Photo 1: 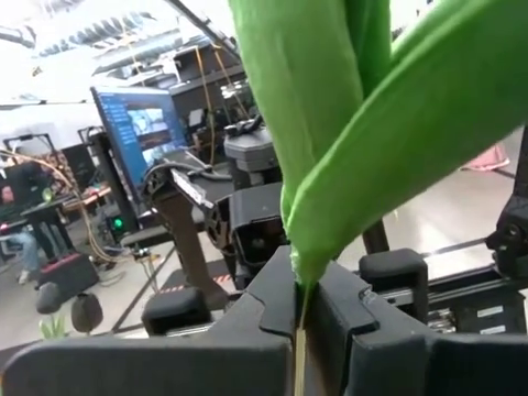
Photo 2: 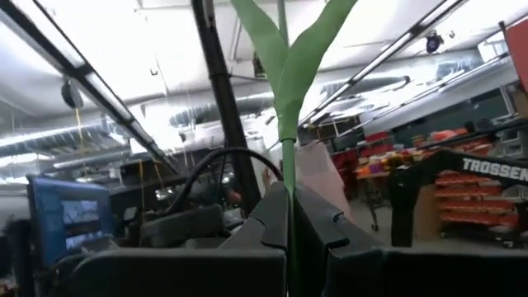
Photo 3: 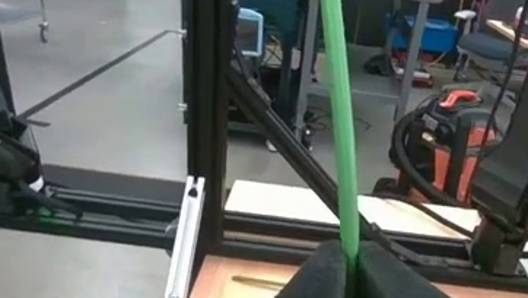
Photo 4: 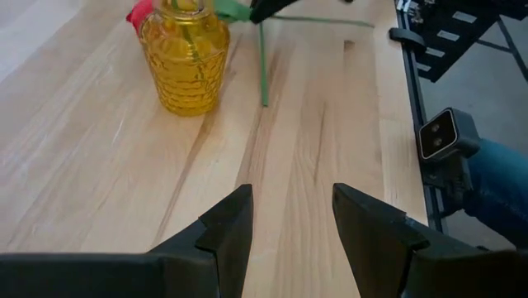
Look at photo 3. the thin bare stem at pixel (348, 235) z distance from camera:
0.10 metres
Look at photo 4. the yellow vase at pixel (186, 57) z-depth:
0.20 metres
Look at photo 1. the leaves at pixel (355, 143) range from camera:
0.06 metres
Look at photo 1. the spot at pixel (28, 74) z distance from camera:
4.59 metres
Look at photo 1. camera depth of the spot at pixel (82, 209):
4.56 metres
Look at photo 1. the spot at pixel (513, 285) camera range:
0.64 metres
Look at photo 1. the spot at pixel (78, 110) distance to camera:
4.96 metres
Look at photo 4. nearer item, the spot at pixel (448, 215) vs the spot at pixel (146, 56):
the spot at pixel (146, 56)
